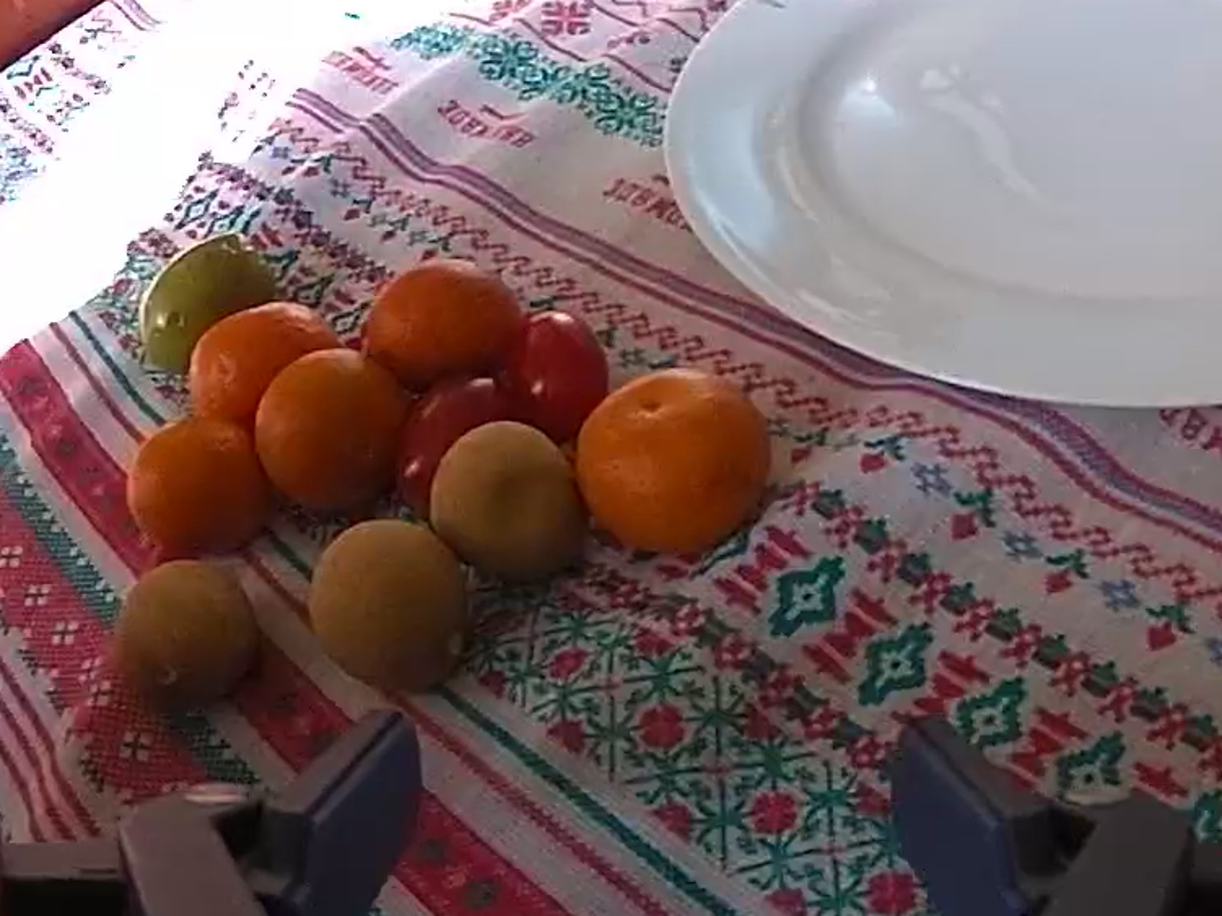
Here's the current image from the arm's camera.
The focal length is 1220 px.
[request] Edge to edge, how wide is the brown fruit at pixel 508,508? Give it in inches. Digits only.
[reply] 1.0
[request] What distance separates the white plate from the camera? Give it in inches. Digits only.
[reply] 9.9
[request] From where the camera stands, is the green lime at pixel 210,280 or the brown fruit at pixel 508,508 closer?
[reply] brown fruit
